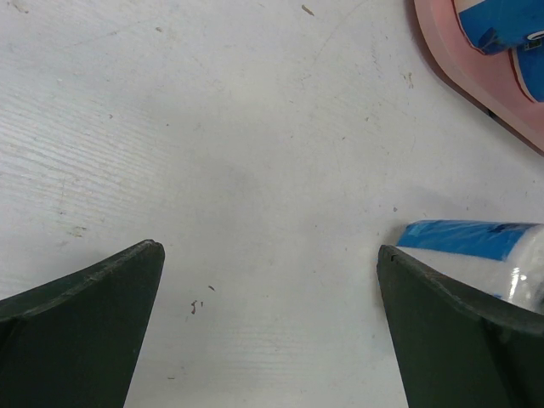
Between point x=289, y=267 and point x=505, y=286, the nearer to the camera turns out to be point x=505, y=286.
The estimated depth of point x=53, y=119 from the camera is 199 millimeters.
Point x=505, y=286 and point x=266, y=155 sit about 176 millimeters from each other.
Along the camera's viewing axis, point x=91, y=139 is 209 millimeters out.
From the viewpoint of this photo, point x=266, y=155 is 267 millimeters away.
